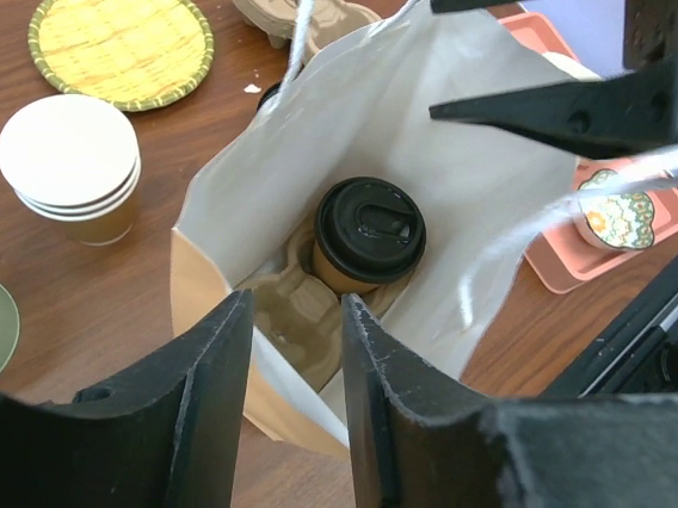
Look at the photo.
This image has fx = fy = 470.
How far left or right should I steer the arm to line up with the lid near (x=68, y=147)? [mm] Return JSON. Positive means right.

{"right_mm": -167}

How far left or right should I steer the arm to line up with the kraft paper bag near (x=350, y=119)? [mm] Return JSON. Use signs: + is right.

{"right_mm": 29}

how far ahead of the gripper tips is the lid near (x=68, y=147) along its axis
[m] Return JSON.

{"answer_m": 0.18}

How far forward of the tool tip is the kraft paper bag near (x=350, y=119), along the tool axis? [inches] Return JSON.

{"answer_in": 7}

